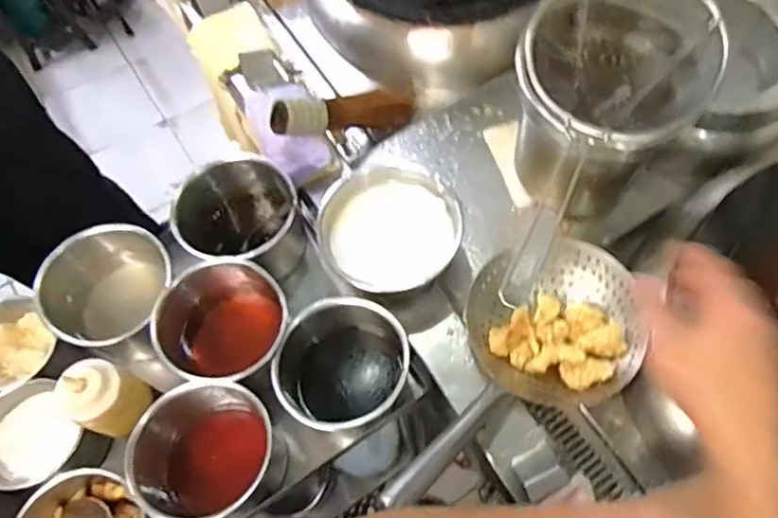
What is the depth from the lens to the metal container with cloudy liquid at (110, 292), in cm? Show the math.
Opposite edges: (34, 280), (170, 280)
Actual span parallel to the image plane ≈ 17.8 cm
Span in pixels = 170 - 34 = 136 px
Focal length ≈ 580 px
Distance from the camera = focal length · actual span / span in pixels = 580 · 17.8 / 136 = 75.9 cm
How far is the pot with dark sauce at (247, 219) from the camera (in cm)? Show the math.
Opposite edges: (169, 229), (305, 229)
Actual span parallel to the image plane ≈ 18.6 cm
Span in pixels = 305 - 169 = 136 px
Distance from the camera = focal length · actual span / span in pixels = 580 · 18.6 / 136 = 79.3 cm
